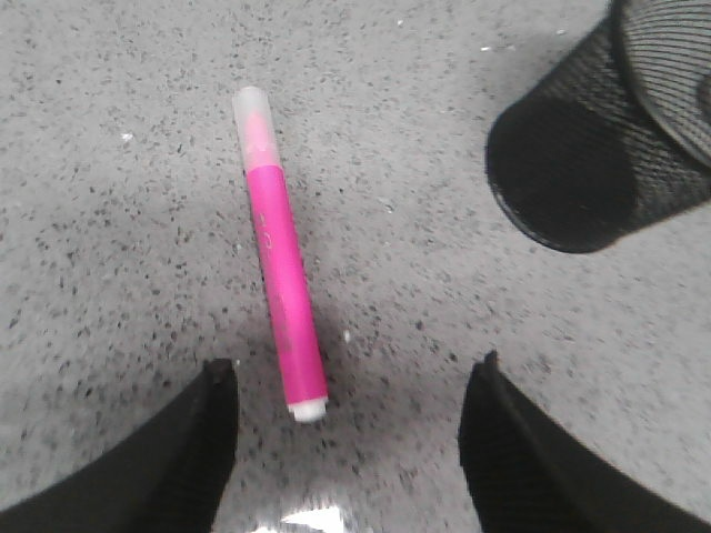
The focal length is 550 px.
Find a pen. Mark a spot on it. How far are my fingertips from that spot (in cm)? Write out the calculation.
Where the fingertips would meet: pixel (354, 399), depth ≈ 11.6 cm
Pen: pixel (278, 241), depth ≈ 21.0 cm
Ahead = object depth − fingertip depth = 21.0 − 11.6 = 9.4 cm
Right of the fingertips ≈ -3.0 cm
Down from the fingertips ≈ -3.4 cm
Total distance = √(ahead² + right² + down²) = √(9.4² + (-3.0)² + (-3.4)²) = 10.4 cm
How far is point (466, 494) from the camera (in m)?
0.216
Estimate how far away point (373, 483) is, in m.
0.209
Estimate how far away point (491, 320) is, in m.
0.239
